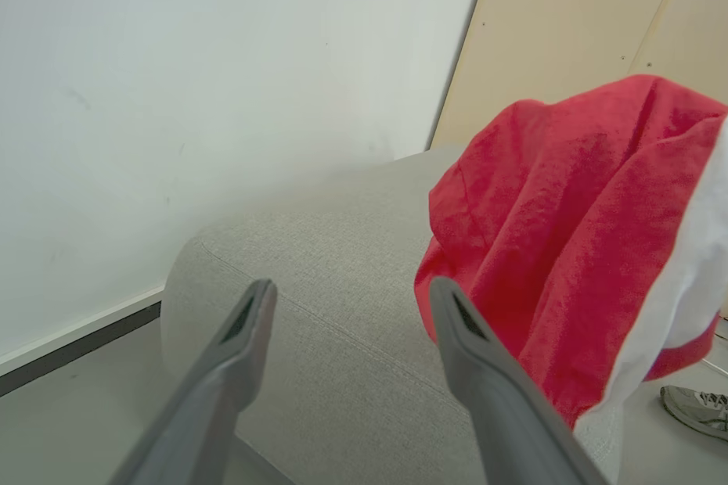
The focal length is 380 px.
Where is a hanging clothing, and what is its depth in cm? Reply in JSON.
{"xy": [564, 220], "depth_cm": 19.7}
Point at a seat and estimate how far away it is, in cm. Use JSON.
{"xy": [312, 259], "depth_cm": 45.6}
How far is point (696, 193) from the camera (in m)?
0.160
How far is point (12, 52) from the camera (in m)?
0.413
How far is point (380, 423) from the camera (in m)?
0.365
